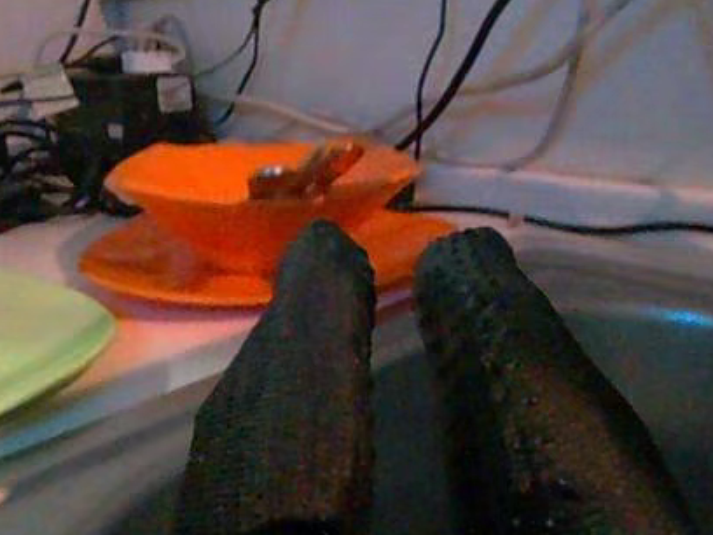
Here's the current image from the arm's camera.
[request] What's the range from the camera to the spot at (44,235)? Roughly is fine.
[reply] Around 52 cm.
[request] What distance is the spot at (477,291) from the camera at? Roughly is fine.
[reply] Around 8 cm.
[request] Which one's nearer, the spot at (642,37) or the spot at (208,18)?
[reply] The spot at (642,37).
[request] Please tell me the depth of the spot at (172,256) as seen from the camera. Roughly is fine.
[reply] Around 43 cm.
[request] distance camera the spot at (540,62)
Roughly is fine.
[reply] Around 45 cm.
